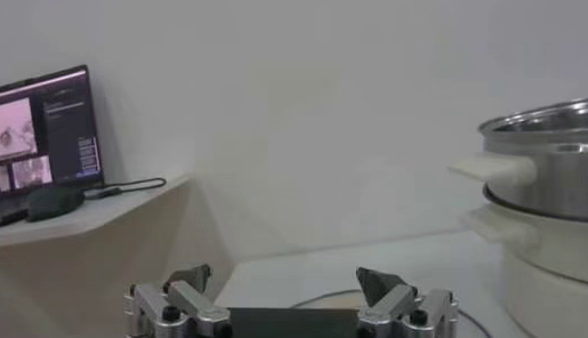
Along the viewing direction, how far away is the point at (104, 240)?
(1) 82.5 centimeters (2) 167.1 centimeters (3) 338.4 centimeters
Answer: (1)
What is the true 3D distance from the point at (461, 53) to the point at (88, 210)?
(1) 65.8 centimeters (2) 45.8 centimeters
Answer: (1)
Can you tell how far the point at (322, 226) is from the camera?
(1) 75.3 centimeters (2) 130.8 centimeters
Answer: (1)
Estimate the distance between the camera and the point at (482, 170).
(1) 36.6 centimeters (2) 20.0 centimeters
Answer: (1)
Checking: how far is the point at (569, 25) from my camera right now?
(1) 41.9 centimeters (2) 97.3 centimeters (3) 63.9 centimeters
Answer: (3)
